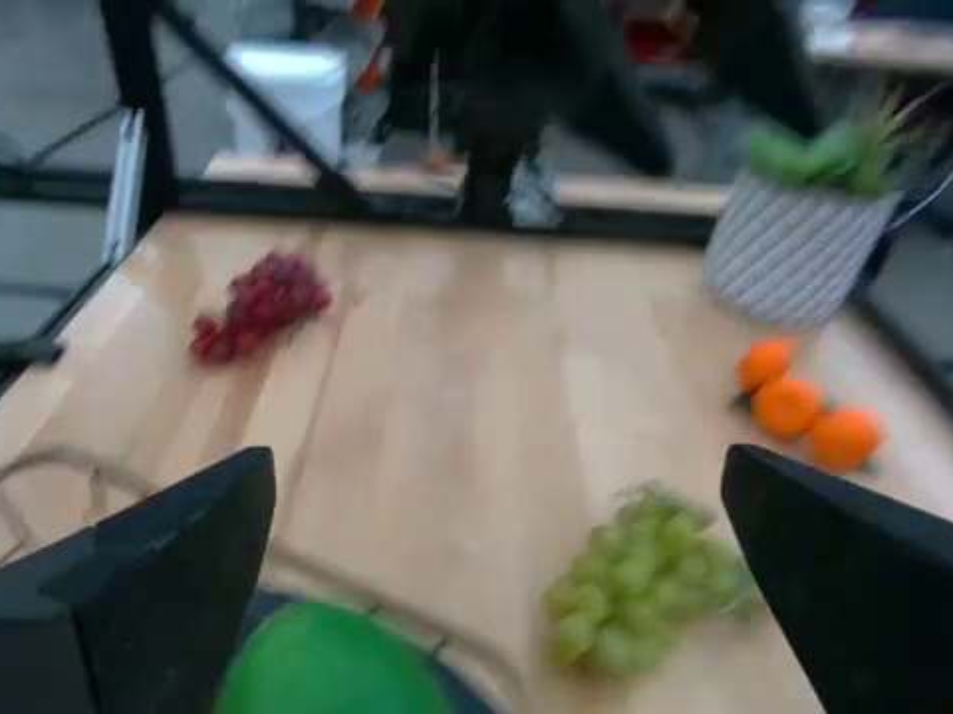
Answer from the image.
Give an estimate of the distance between the orange at pixel [787, 397] and the produce at pixel [652, 578]. Report lengths in cm. Use a full sentence.
The orange at pixel [787, 397] and the produce at pixel [652, 578] sit about 21.1 cm from each other.

Judging by the image, how wide do you think the white pot at pixel [797, 237] is in cm? Use a full sentence.
For the white pot at pixel [797, 237], the width is 12.9 cm.

Looking at the orange at pixel [787, 397], how wide is it in cm? Use a full sentence.
The width across the orange at pixel [787, 397] works out to 4.6 cm.

